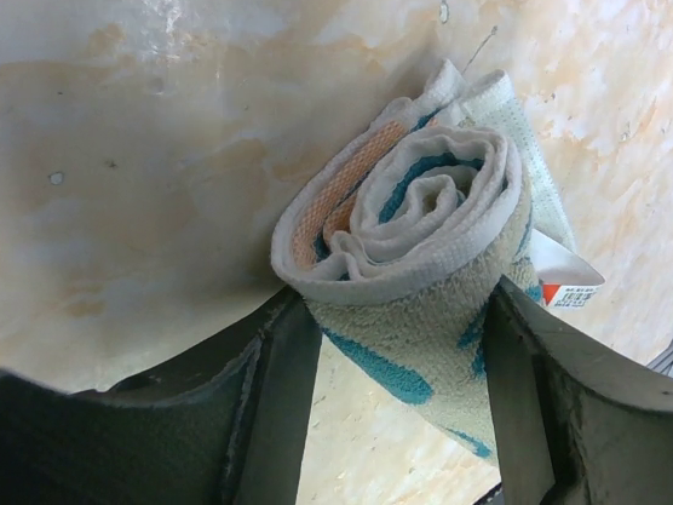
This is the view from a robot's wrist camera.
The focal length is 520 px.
How far is the teal-and-white towel at (420, 208) from the end of the gripper fingers?
1.3 inches
